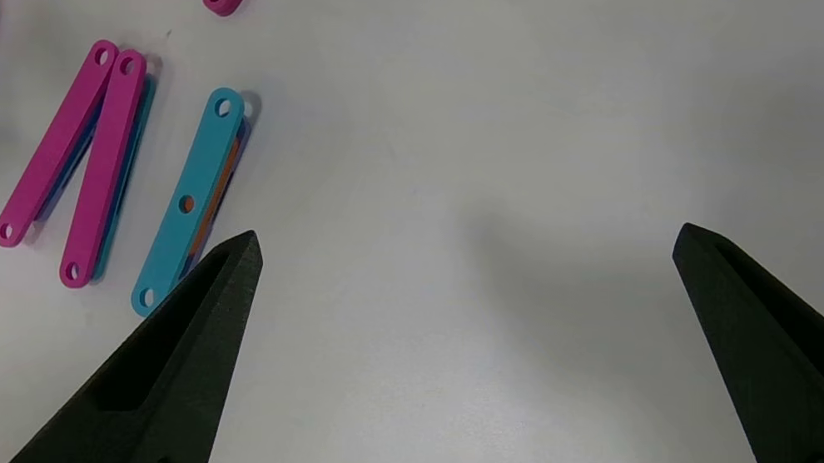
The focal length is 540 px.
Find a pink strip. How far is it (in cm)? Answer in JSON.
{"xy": [79, 104], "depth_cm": 29.1}
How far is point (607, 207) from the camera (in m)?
0.214
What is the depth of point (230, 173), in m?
0.270
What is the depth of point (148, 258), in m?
0.267
